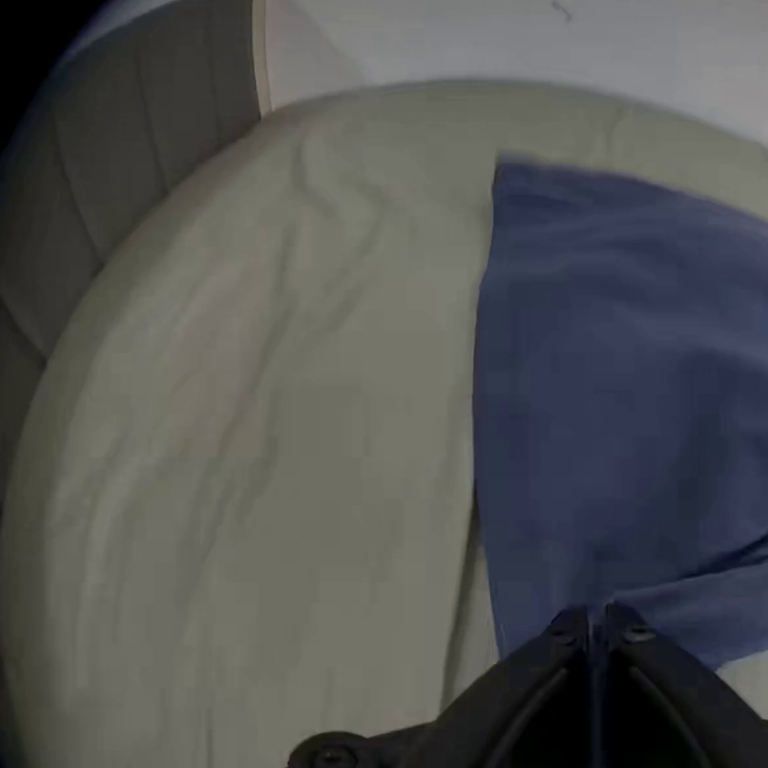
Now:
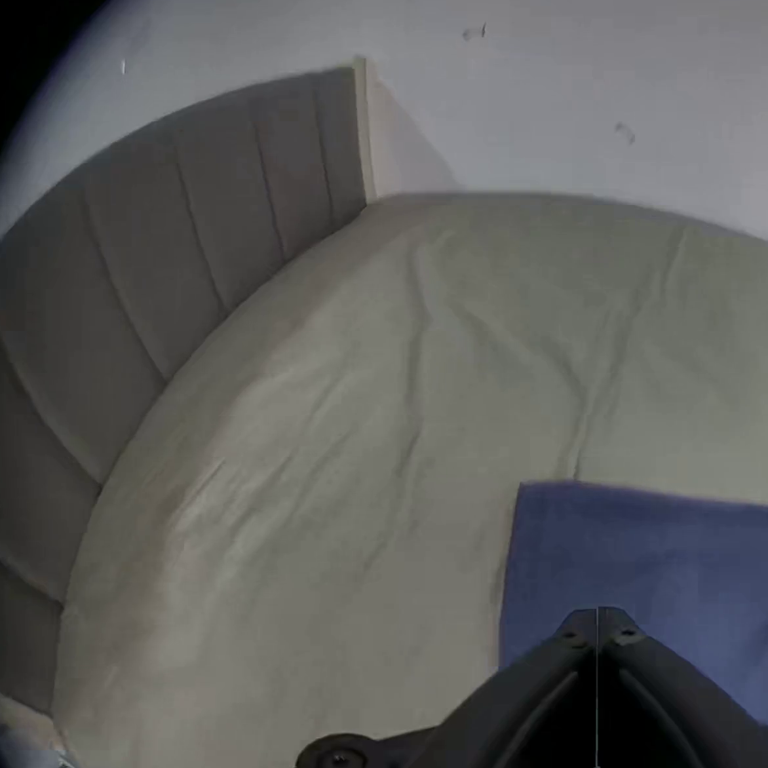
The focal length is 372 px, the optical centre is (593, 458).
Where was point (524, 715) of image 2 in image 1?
on the gripper
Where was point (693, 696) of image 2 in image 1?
on the gripper
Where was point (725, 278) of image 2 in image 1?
[677, 147]
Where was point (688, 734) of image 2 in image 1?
on the gripper
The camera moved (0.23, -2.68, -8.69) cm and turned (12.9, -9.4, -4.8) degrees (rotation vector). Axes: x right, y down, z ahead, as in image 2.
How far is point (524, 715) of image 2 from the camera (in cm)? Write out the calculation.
Same point in image 1: it moves with the camera, so can't triangulate
Estimated depth ~ 6.1 cm
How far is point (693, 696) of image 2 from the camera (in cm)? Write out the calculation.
Same point in image 1: it moves with the camera, so can't triangulate
Estimated depth ~ 6.4 cm
